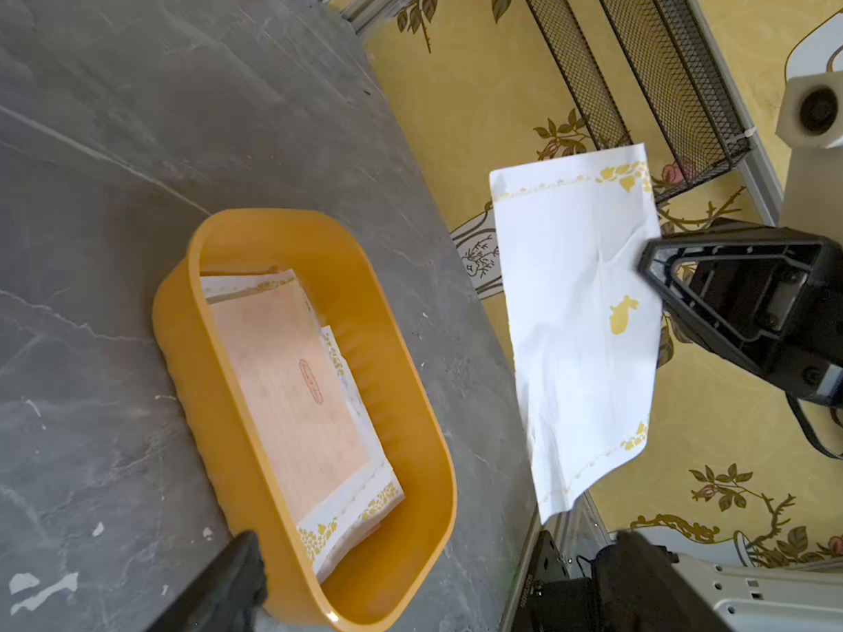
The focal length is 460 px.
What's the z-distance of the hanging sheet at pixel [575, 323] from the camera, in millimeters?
Estimated at 195 millimeters.
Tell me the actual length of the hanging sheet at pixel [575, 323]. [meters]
I'd guess 0.136 meters.
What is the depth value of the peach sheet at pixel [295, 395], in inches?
Roughly 12.6 inches from the viewpoint.
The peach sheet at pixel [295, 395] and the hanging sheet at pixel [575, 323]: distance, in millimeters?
approx 207 millimeters
